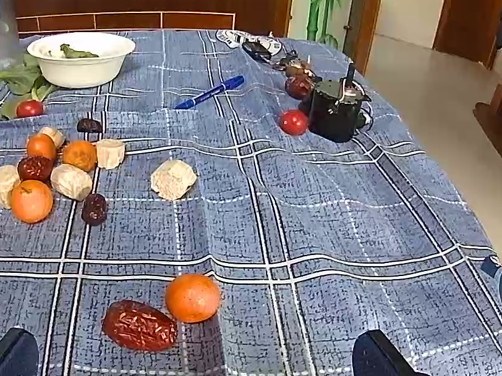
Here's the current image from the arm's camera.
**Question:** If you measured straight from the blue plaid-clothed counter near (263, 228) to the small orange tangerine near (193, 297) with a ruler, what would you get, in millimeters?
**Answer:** Approx. 101 mm

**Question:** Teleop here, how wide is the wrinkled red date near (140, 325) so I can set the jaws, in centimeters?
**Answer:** Approx. 2.9 cm

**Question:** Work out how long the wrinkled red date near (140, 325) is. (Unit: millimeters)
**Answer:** Approx. 45 mm

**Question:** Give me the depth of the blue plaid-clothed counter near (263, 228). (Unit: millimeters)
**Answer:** Approx. 297 mm

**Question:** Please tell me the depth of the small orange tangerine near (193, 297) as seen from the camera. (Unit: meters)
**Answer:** Approx. 0.221 m

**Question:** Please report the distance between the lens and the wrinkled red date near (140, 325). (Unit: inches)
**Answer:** Approx. 8.4 in

